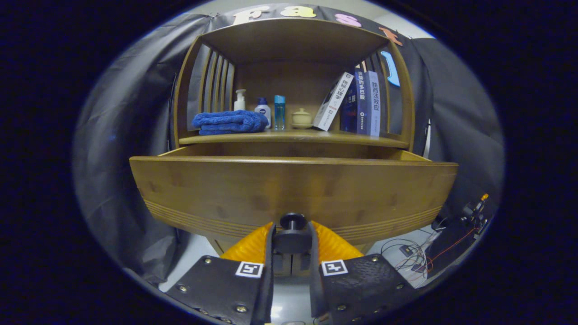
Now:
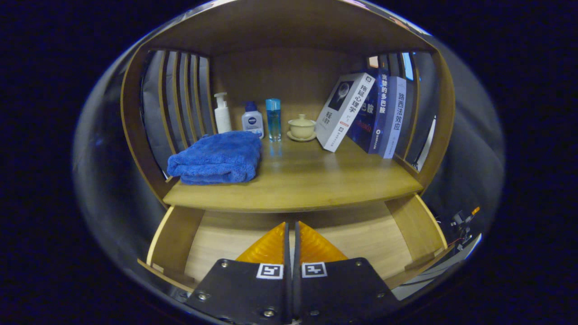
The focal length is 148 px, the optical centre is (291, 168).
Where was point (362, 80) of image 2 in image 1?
[343, 76]
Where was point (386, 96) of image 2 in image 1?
[364, 86]
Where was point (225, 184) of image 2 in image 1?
[235, 132]
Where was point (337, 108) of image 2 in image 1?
[328, 100]
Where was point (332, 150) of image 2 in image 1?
[325, 129]
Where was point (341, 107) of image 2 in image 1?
[330, 98]
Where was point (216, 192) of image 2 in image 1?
[227, 135]
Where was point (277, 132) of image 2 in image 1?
[282, 122]
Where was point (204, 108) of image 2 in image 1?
[226, 101]
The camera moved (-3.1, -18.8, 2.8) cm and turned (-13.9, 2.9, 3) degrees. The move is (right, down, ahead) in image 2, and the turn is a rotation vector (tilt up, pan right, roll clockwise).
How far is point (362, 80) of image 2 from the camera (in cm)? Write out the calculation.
Same point in image 1: (343, 76)
Lens distortion: too large to triangulate
Depth ≈ 24.9 cm
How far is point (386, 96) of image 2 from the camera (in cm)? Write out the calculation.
Same point in image 1: (364, 86)
Lens distortion: too large to triangulate
Depth ≈ 25.8 cm
